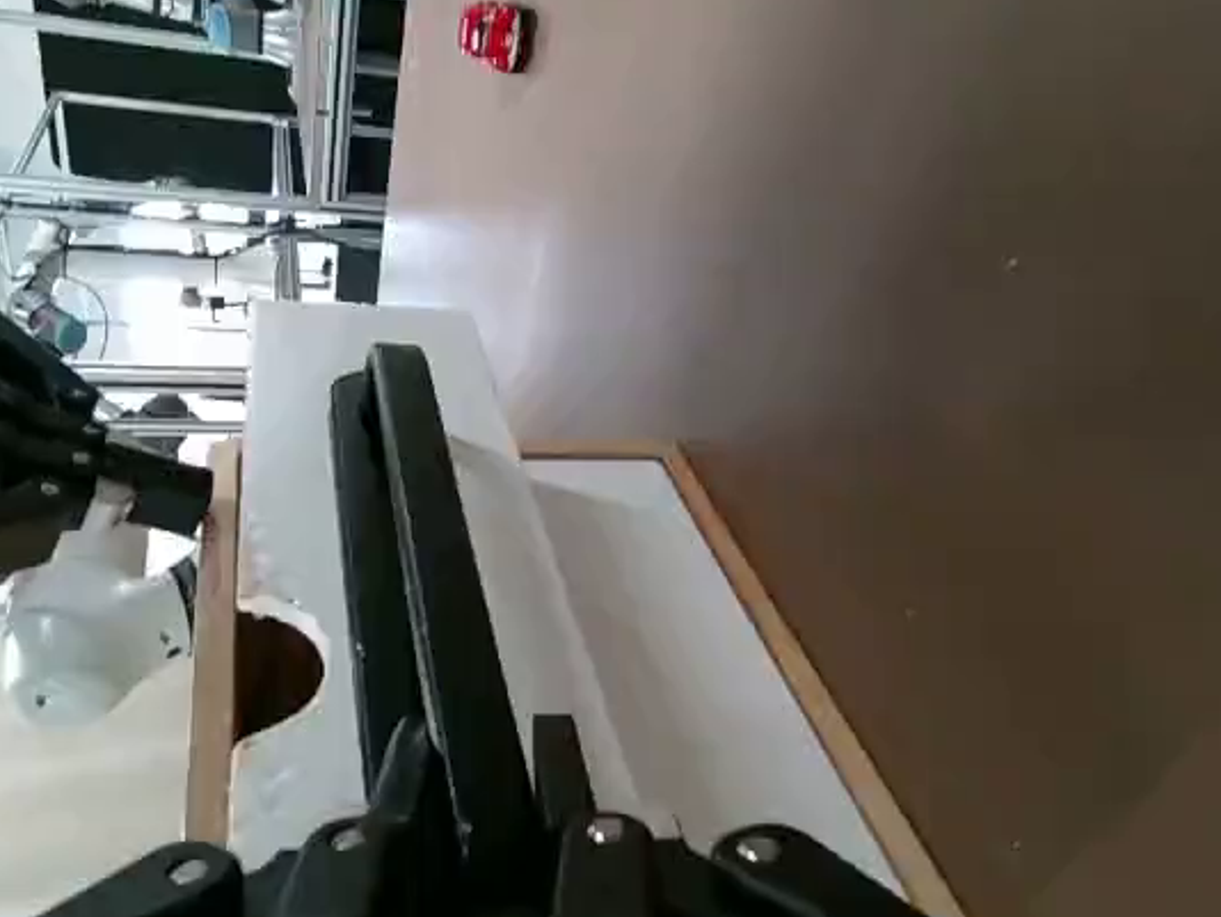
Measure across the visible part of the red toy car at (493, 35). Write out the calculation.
True size ≈ 4.3 cm
Edge pixels: (490, 65), (498, 4)
Apparent size = √((498 − 490)² + (65 − 4)²) = 62 px
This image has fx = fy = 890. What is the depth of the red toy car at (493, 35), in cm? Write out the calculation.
Depth = focal length × true size ÷ apparent size = 890 × 4.3 ÷ 62 = 61.7 cm
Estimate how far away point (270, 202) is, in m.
2.002
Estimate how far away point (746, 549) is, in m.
0.359
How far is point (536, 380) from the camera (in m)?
0.628
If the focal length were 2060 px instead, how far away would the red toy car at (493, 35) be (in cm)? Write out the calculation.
Depth = focal length × true size ÷ apparent size = 2060 × 4.3 ÷ 62 = 142.9 cm
